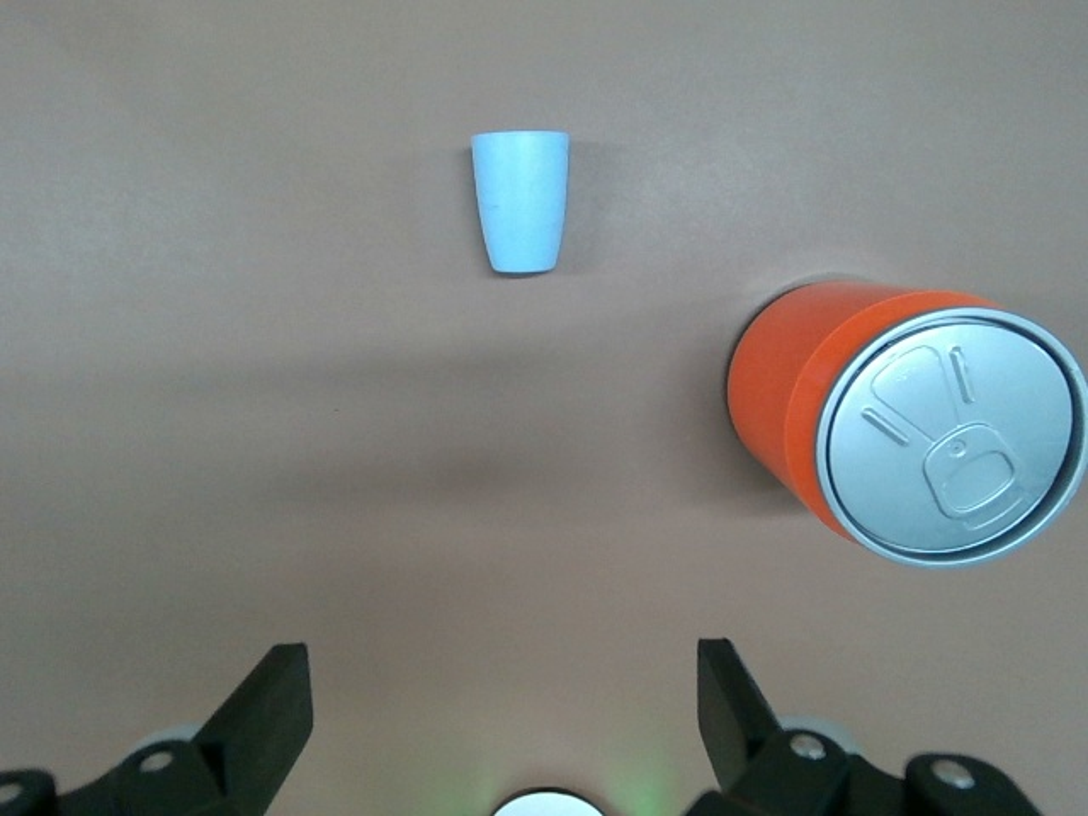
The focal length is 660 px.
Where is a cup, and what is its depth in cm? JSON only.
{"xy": [519, 165], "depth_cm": 49.7}
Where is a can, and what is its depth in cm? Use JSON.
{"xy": [915, 415], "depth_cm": 39.9}
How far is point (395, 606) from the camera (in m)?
0.668
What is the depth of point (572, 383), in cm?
61.0
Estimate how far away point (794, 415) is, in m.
0.433
